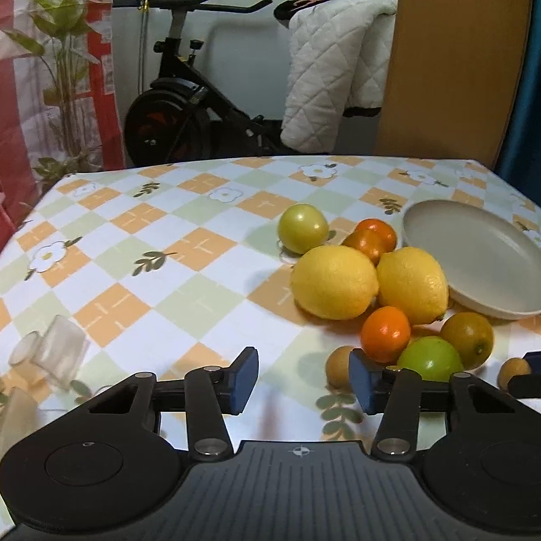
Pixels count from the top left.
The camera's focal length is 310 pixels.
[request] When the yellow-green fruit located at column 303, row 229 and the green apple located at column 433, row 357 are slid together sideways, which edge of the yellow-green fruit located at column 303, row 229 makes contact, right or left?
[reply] Right.
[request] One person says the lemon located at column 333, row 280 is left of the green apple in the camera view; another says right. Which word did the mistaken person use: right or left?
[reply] Right.
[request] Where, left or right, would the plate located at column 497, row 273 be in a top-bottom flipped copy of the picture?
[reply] Right.
